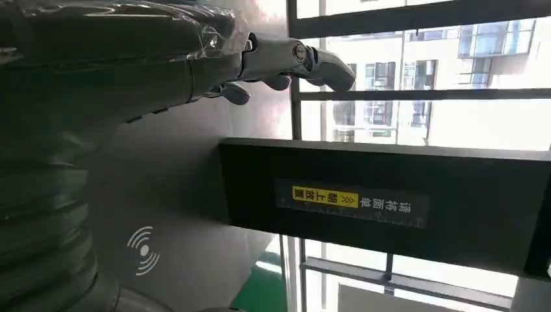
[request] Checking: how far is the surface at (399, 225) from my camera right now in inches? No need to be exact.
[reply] 14
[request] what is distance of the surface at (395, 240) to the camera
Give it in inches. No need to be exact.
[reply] 14
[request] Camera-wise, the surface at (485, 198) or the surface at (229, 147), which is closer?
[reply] surface at (485, 198)
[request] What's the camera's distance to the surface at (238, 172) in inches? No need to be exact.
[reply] 17
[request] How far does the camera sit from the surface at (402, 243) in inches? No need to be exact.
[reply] 14
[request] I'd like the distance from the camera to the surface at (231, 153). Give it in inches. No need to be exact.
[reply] 17
